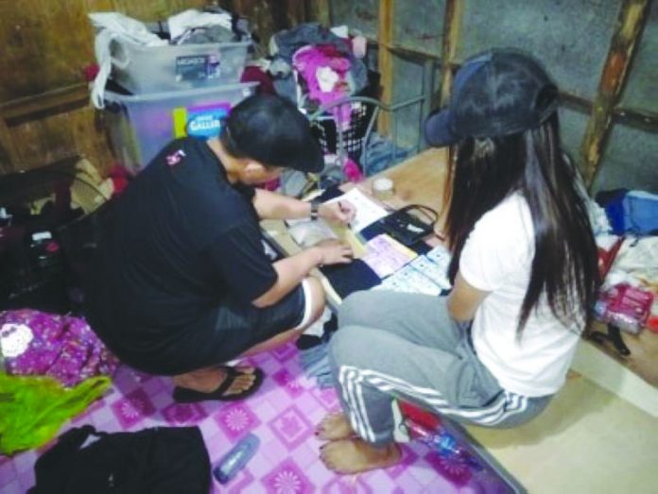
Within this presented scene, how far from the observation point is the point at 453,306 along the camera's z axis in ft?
3.16

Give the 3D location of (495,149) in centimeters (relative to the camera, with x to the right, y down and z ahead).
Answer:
(29, -17, 78)

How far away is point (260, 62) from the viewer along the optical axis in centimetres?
242

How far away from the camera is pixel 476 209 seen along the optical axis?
86 cm

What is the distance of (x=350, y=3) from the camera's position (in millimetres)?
2539

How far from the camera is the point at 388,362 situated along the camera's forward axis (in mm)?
1040

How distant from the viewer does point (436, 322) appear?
119 centimetres

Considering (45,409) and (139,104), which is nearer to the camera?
(45,409)

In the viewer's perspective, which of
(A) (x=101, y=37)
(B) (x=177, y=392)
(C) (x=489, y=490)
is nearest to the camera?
(C) (x=489, y=490)

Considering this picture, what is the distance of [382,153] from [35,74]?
178cm

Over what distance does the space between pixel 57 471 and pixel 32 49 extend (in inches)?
74.2

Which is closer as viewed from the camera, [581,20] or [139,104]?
[581,20]

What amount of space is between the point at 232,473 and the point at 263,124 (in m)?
1.04

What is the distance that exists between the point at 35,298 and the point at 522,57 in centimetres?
187

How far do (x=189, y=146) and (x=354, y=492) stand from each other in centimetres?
108

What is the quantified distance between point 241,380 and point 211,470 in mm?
307

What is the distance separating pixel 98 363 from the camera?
1.65m

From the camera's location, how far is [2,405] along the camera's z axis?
1496mm

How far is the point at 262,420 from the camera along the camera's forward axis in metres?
1.51

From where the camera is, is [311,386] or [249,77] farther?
[249,77]

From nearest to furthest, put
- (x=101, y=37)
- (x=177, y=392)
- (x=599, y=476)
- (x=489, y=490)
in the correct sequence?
(x=599, y=476) → (x=489, y=490) → (x=177, y=392) → (x=101, y=37)

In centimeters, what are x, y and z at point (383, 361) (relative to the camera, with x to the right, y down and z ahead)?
(13, 27, 105)

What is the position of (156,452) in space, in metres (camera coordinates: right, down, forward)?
(-0.51, 0.61, 1.34)
